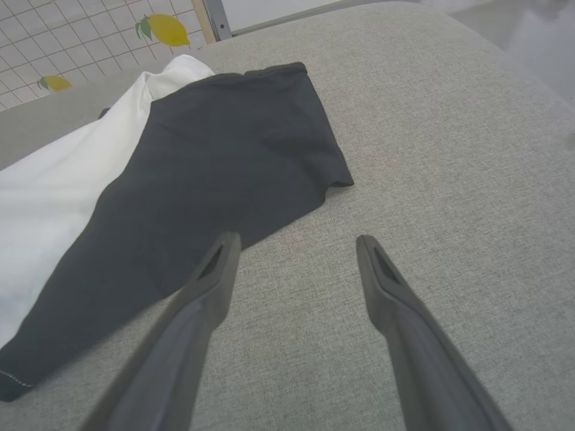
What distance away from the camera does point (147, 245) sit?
193 millimetres

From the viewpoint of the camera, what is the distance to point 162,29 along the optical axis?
0.74m

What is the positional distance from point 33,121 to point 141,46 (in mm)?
572

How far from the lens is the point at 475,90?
26.6cm

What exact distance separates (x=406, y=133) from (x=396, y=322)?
0.667ft

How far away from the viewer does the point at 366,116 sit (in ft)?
0.84

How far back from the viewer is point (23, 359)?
0.17m

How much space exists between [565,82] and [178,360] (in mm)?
1113

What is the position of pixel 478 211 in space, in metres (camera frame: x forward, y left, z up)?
(0.202, -0.131, 0.003)

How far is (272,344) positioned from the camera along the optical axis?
17.0cm

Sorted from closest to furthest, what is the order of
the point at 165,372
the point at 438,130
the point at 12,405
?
the point at 165,372
the point at 12,405
the point at 438,130

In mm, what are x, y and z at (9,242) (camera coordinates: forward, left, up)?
(196, 188, -18)

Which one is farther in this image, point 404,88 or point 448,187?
point 404,88

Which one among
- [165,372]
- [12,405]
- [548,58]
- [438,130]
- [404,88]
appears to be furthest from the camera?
[548,58]

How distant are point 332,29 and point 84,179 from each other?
30.7 cm

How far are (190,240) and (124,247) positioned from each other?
4.1 cm

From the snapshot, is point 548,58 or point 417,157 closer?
point 417,157

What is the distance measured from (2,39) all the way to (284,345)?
38.07 inches

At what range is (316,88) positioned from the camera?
0.28m

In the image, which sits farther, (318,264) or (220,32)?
(220,32)

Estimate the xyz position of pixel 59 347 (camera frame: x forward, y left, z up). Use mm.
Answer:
(173, 135, -78)

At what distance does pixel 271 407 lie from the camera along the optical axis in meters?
0.16

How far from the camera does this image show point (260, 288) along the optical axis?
0.18 metres
